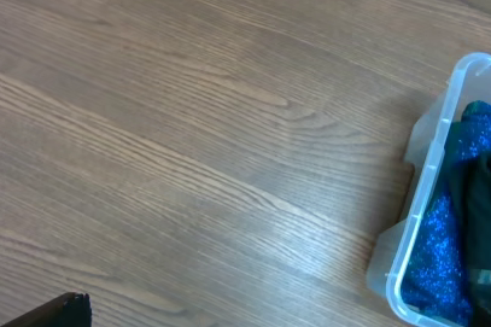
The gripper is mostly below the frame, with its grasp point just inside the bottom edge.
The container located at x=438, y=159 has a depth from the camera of 0.369 meters.
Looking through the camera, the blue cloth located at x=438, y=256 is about 0.366 meters away.
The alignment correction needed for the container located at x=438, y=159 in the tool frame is 0.153 meters right and 0.074 meters down.
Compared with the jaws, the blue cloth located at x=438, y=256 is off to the right.
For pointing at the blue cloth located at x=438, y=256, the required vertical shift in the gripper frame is down.
